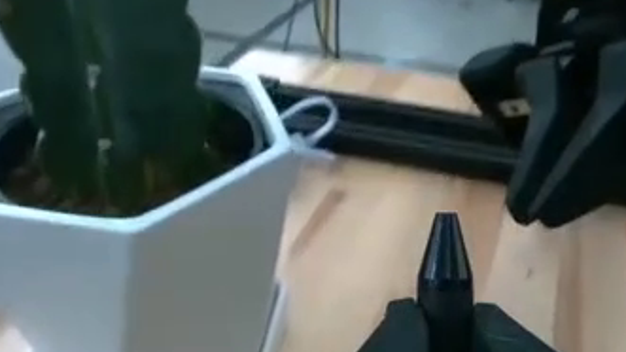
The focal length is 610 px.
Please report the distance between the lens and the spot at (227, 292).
26.0 centimeters.
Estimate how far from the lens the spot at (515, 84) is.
The spot at (515, 84) sits about 30.4 centimeters away.
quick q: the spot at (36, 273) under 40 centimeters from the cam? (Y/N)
Y
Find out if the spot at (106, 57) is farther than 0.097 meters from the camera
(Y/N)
Y
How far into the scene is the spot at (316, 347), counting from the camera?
The depth is 33.5 centimeters.
